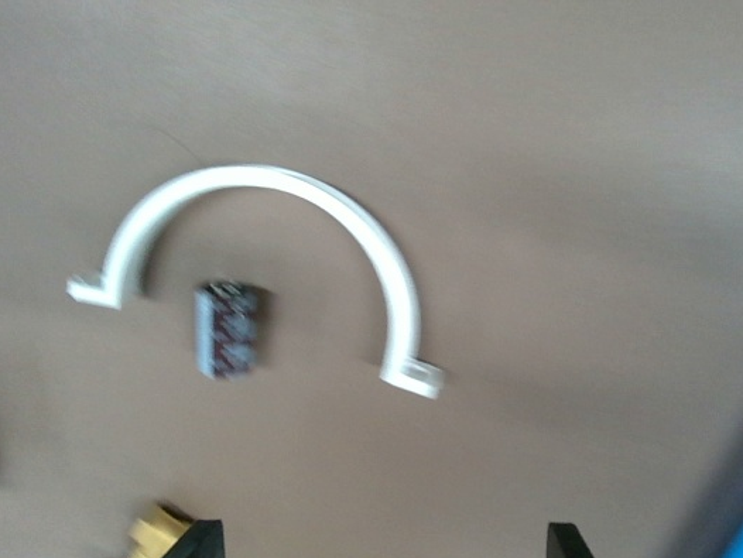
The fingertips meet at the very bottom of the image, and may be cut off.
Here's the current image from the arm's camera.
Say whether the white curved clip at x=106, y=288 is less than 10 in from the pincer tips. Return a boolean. True
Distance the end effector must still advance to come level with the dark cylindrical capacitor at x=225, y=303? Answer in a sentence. Moving straight along its axis, the tool tip reaches the level of the dark cylindrical capacitor at x=225, y=303 after 5.1 in.
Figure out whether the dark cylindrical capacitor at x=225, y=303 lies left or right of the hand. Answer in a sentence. With respect to the fingers, the dark cylindrical capacitor at x=225, y=303 is located on the left.
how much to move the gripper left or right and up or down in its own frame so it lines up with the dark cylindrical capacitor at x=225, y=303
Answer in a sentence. It's 3.6 in left and 2.9 in up in the gripper's frame.
